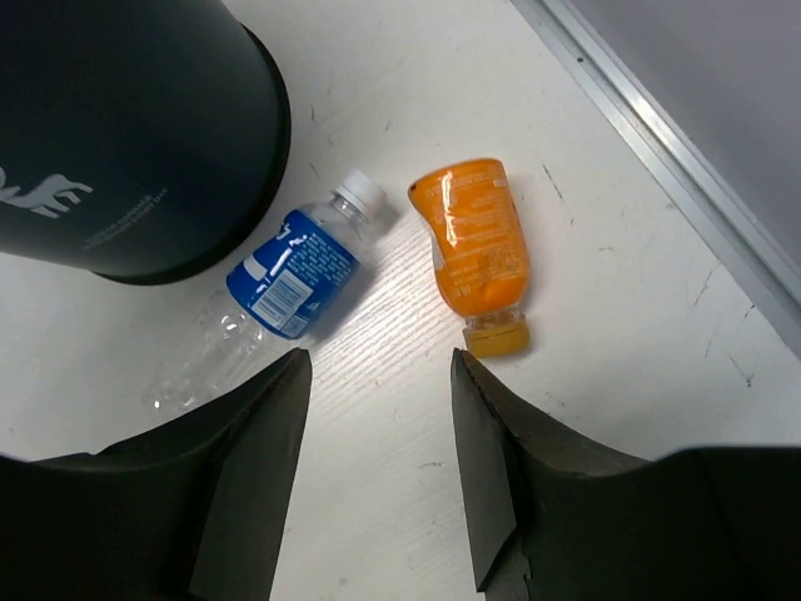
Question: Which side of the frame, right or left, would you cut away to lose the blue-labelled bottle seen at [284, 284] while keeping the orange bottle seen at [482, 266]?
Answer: Left

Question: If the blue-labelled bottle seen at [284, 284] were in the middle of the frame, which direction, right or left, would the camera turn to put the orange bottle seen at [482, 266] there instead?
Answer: Right

